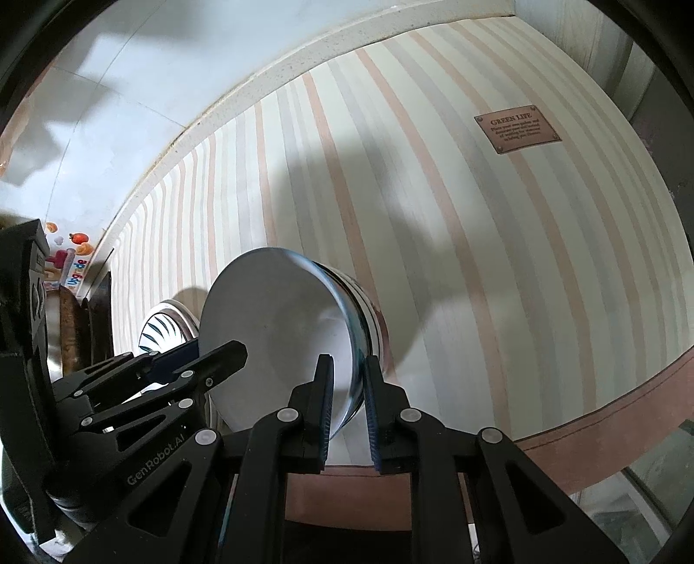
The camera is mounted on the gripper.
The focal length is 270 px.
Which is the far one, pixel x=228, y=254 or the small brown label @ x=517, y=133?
Pixel x=228, y=254

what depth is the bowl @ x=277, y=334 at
7.2 in

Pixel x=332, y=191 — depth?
9.5 in

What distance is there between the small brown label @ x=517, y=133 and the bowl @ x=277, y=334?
10.4 in

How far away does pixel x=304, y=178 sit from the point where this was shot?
10.1 in

